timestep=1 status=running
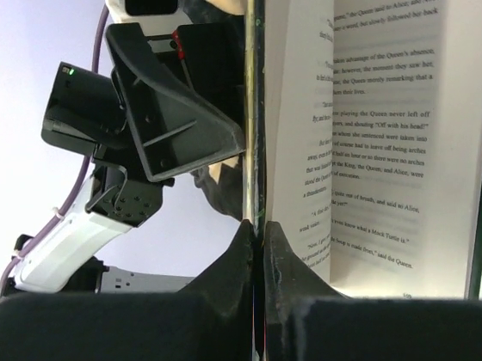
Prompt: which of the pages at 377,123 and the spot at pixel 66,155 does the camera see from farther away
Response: the spot at pixel 66,155

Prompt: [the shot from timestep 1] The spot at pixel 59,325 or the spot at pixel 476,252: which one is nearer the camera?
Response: the spot at pixel 59,325

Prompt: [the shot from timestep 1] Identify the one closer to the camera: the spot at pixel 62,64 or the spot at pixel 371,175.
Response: the spot at pixel 371,175

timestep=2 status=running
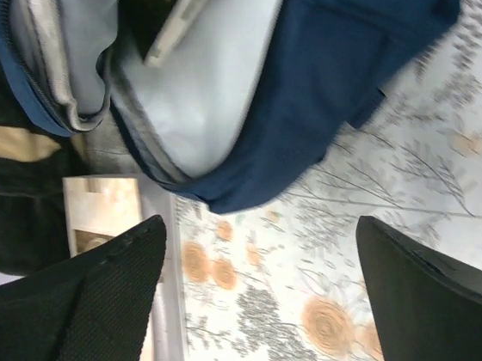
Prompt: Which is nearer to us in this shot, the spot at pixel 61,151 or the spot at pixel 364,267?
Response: the spot at pixel 364,267

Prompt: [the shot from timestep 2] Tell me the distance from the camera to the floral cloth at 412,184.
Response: 21.0 cm

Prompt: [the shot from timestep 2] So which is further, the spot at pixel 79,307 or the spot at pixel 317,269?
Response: the spot at pixel 317,269

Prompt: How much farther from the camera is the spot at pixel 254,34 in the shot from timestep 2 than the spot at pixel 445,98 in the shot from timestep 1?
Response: 3.4 cm

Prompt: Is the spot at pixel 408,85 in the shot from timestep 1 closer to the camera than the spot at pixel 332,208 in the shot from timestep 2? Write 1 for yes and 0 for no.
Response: 1

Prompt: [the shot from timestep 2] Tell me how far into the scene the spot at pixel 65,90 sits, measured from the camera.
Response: 18.4 cm

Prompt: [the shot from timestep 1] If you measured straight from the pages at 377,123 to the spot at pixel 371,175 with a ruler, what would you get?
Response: 2.7 cm

